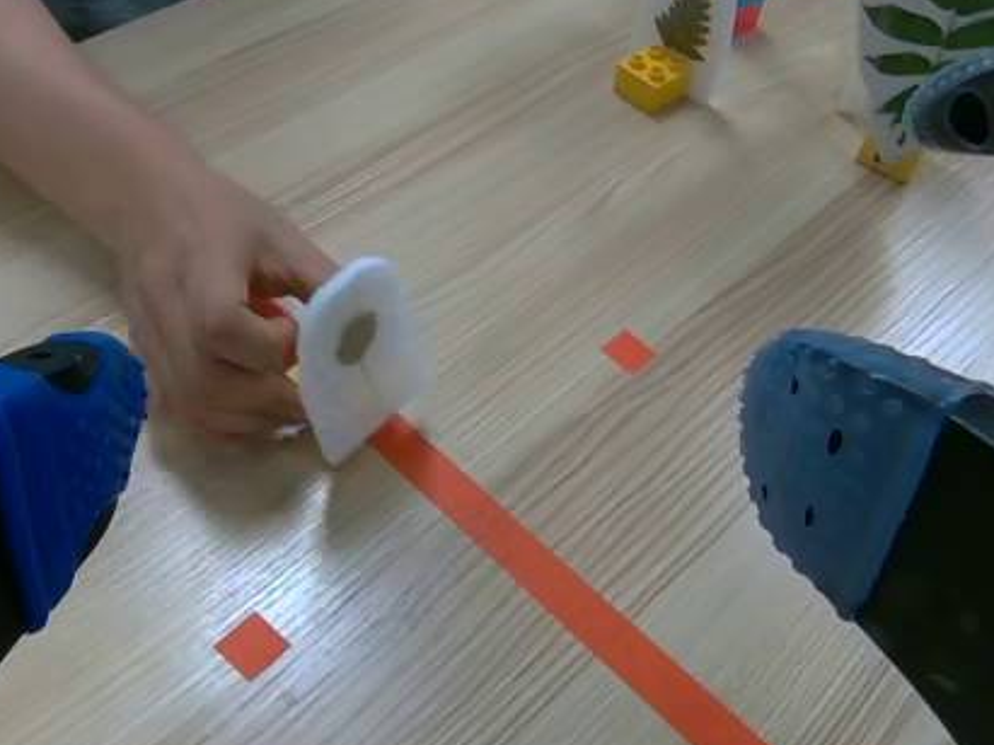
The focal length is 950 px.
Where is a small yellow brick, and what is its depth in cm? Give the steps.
Position in the image: (654, 76)
Opposite edges: (622, 62), (685, 94)
Apparent size = √((685 - 622)² + (94 - 62)²) = 71 px
True size ≈ 4.2 cm
Distance from the camera = focal length · true size / apparent size = 950 · 4.2 / 71 = 56.2 cm
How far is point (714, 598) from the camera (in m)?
0.36
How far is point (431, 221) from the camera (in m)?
0.50
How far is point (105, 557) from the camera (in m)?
0.37
